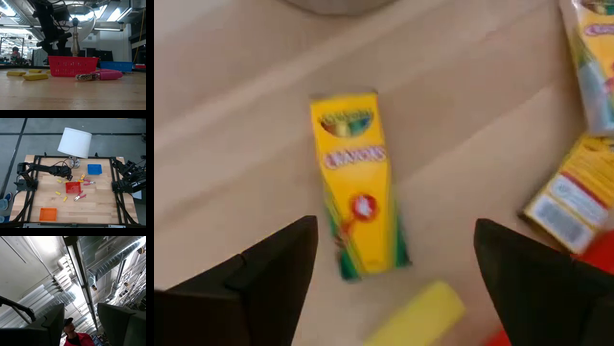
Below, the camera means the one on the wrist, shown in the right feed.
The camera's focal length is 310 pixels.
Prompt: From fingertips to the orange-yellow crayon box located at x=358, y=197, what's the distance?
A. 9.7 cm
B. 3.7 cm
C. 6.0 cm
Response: C

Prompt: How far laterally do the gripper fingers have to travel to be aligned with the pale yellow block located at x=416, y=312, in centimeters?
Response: Right by 1.8 cm

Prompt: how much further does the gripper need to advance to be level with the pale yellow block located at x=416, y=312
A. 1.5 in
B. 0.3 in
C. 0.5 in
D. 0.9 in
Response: A

